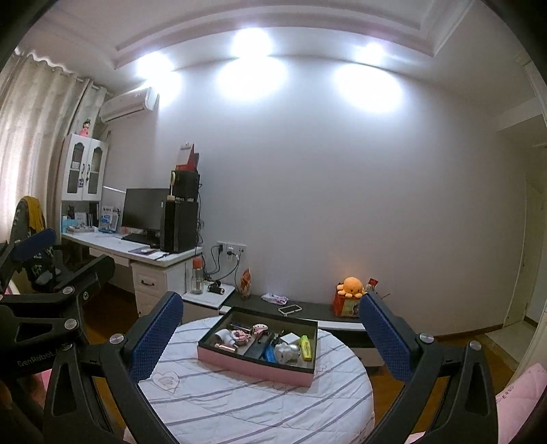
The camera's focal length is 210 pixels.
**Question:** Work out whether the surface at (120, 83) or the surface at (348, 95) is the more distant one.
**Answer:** the surface at (120, 83)

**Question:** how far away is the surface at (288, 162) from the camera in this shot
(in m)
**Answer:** 1.52 metres

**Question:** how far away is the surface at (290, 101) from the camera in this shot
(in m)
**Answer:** 1.48 metres

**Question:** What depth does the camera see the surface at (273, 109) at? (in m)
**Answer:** 1.50 metres

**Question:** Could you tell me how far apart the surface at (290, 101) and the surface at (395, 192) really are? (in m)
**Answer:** 1.12 metres

